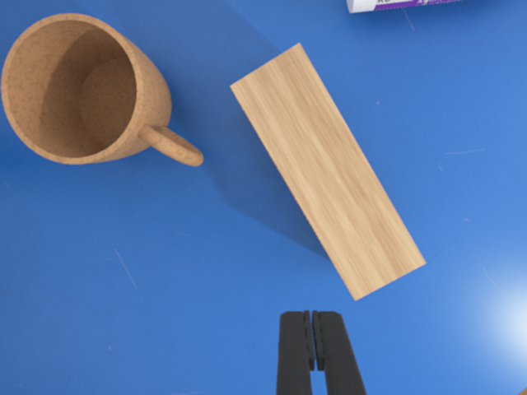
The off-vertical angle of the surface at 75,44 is 4 degrees.
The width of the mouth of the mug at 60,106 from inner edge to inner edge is 84 mm.
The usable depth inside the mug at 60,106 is 79 mm.
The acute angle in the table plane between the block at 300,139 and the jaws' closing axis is 60 degrees.
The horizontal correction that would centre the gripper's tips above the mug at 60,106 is 168 mm.
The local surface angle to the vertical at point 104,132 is 90 degrees.
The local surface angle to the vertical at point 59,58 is 5 degrees.
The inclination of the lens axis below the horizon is 82 degrees.
